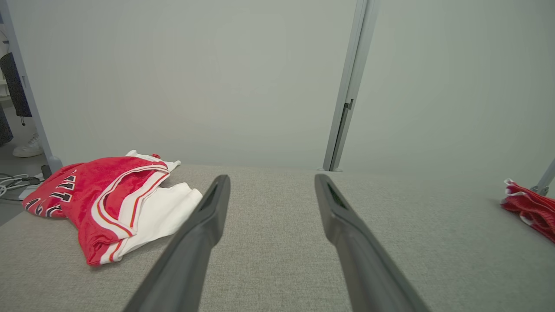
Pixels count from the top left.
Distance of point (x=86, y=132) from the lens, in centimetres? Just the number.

67.3

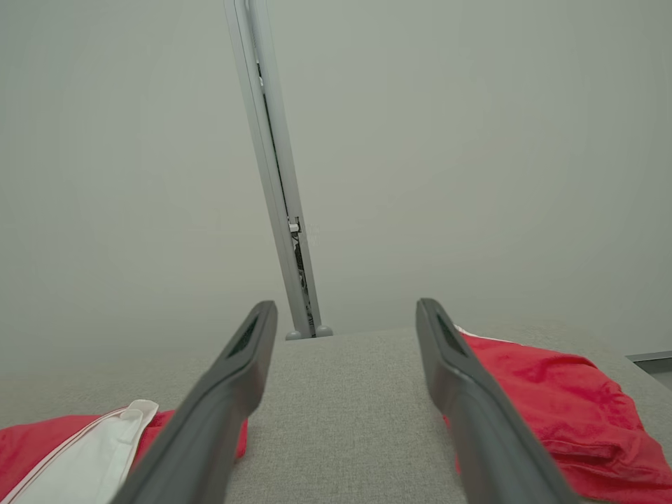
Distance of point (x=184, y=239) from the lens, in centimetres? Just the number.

74.6

